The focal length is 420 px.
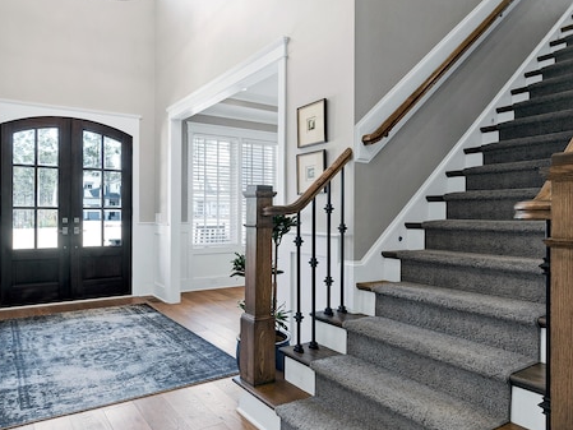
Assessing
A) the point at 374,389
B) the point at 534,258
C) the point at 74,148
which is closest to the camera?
the point at 374,389

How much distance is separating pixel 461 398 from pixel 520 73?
291 cm

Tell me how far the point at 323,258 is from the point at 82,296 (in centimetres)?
382

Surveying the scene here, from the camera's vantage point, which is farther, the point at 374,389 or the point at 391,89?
the point at 391,89

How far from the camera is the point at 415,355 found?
2.09 meters

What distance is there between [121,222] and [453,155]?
4.24m

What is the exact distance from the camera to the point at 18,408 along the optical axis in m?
2.35

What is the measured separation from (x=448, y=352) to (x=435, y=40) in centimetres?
228

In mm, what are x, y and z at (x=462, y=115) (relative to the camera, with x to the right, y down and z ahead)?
(1331, -758, 3368)

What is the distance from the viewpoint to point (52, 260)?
5.08m

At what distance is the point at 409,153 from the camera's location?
120 inches

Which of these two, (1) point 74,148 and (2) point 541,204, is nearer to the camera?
(2) point 541,204

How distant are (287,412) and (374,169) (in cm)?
160

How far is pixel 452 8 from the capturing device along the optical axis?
10.8 ft

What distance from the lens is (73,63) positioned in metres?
5.26

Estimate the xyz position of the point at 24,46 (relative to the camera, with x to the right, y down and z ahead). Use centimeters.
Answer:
(-324, -209, 494)

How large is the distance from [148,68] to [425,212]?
4.46 meters

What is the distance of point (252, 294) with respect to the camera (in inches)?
97.0

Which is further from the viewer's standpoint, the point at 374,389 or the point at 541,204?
the point at 374,389

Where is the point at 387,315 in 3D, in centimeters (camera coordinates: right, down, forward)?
(59, 60, 257)

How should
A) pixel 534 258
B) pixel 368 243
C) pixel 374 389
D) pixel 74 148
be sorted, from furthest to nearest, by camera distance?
pixel 74 148, pixel 368 243, pixel 534 258, pixel 374 389

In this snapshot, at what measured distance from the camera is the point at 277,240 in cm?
288
